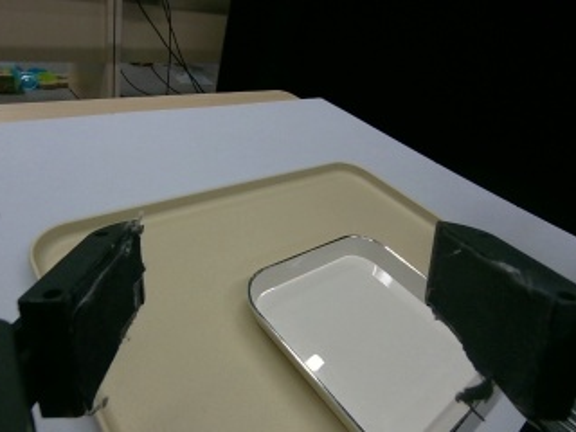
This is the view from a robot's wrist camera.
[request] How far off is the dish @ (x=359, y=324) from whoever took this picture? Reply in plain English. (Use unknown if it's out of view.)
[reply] The depth is 0.304 m.
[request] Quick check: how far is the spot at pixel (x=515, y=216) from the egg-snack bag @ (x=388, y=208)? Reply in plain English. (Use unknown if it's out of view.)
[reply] unknown
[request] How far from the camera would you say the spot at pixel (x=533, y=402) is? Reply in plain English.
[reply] Roughly 0.072 m from the viewpoint.
